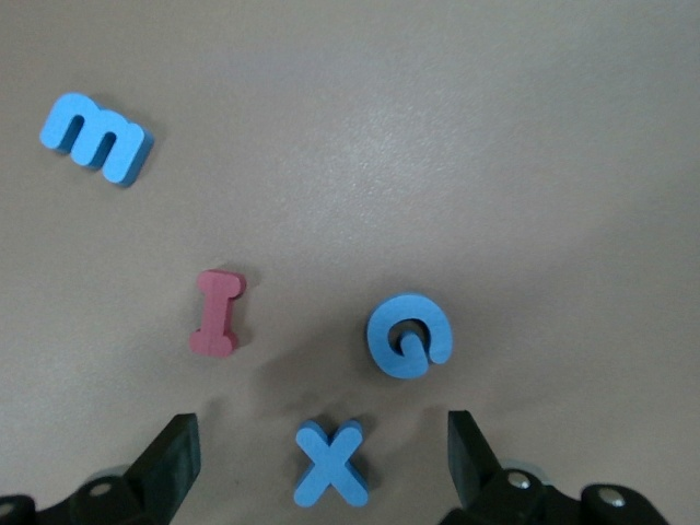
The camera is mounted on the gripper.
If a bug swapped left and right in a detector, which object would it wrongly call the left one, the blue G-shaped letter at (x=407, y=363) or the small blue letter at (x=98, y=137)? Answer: the blue G-shaped letter
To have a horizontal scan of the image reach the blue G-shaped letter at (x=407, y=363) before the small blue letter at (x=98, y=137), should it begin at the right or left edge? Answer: right
